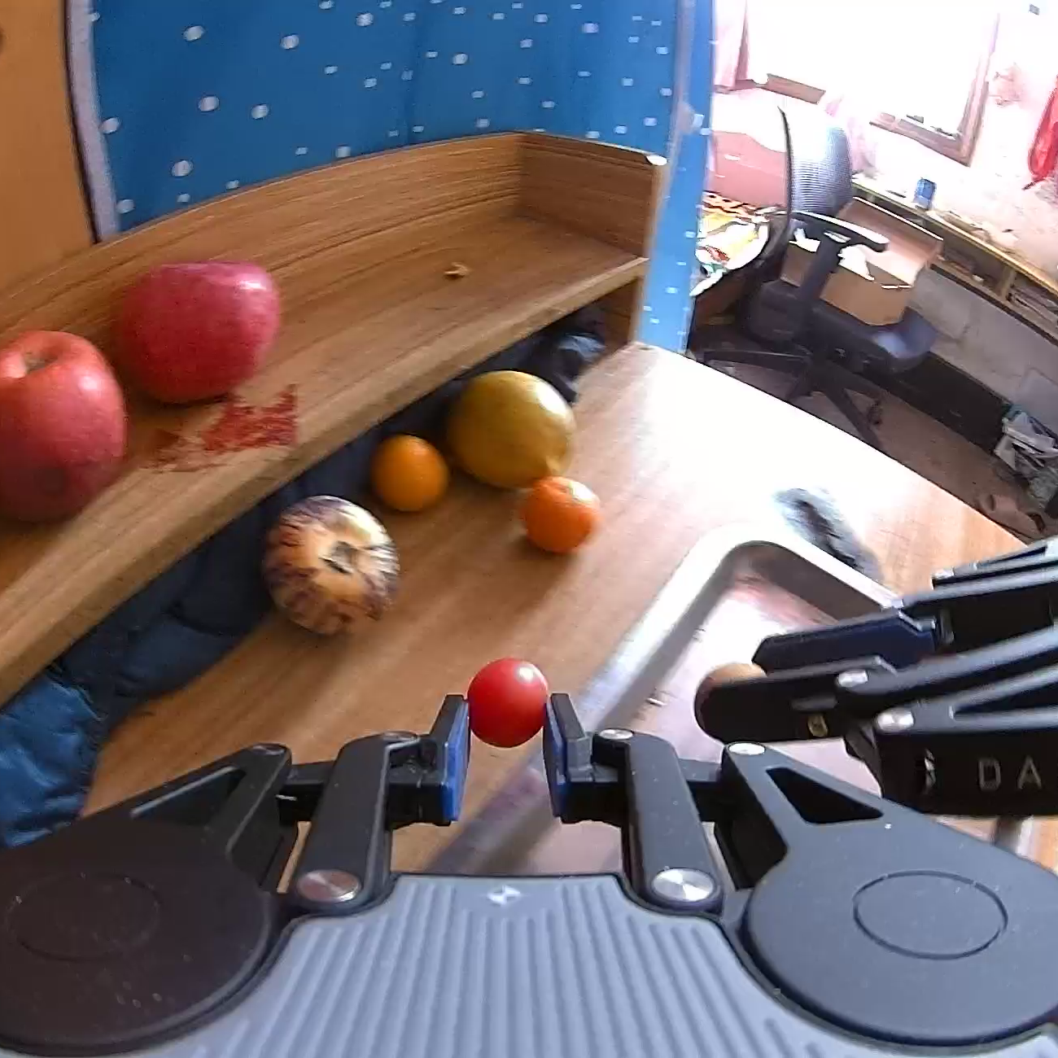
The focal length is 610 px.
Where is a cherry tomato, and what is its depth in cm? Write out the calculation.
Pixel: (507, 696)
Edges: (497, 746), (514, 658)
Size in pixels = √((514 - 497)² + (746 - 658)²) = 90 px
True size ≈ 2.3 cm
Depth = focal length × true size / size in pixels = 610 × 2.3 / 90 = 15.6 cm
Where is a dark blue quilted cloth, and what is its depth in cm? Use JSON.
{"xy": [14, 784], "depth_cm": 14.2}
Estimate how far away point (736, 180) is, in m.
1.946
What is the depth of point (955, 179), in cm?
129.7
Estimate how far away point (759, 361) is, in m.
1.713
